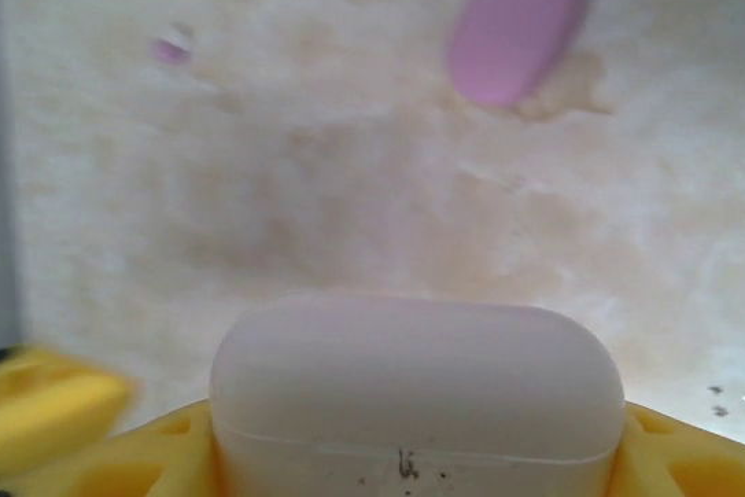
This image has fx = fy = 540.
Q1. How wide is the lid located at (362, 372), so I know how far to open the claw?
A1. 2.2 cm

Q2. Can u tell how long the lid located at (362, 372) is
A2. 6.1 cm

Q3. For this image, determine the depth of the lid located at (362, 372).
A3. 7.7 cm

